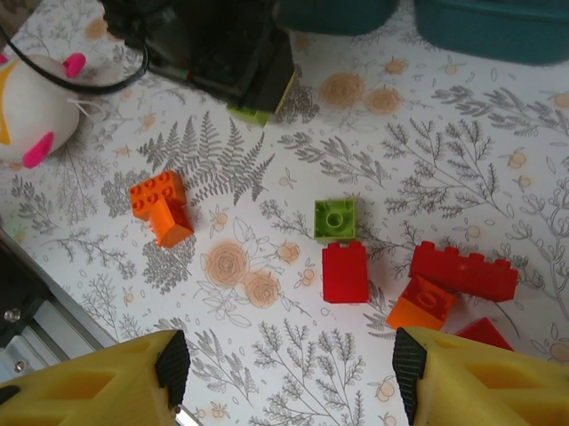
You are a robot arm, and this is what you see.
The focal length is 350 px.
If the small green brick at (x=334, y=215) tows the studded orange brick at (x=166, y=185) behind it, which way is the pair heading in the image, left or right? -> Right
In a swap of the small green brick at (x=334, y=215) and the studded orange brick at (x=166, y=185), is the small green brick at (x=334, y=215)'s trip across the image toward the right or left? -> Left
